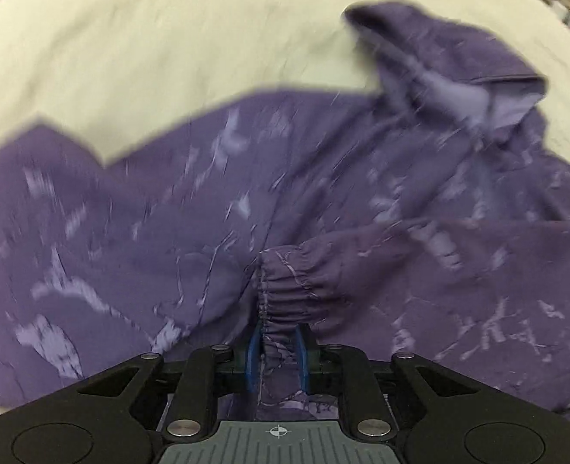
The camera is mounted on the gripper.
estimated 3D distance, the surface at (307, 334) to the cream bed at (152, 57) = 0.257 m
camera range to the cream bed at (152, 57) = 0.235 m
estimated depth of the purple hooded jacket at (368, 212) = 0.183 m
